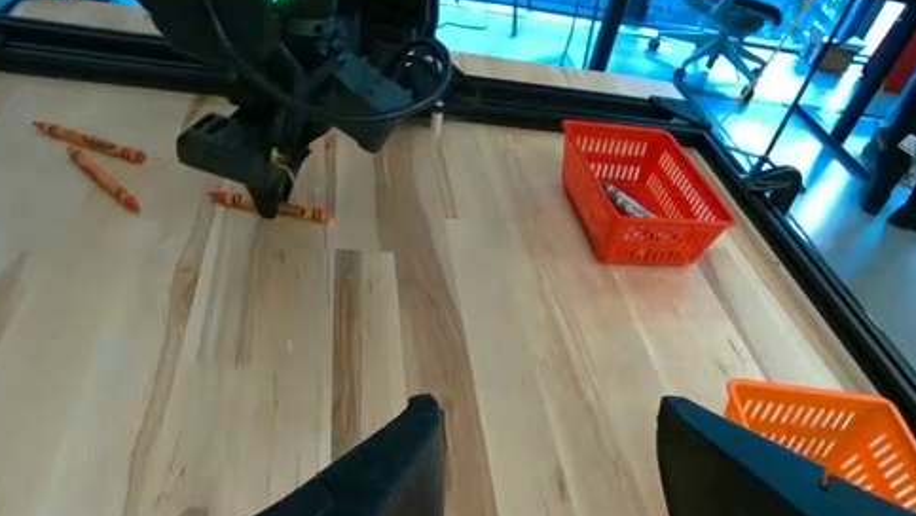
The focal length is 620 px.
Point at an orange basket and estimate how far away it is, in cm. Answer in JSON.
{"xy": [632, 158], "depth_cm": 60.6}
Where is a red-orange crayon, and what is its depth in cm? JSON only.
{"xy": [88, 165], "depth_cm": 45.9}
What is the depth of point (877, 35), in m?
3.491
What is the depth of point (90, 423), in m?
0.319
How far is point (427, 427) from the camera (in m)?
0.089
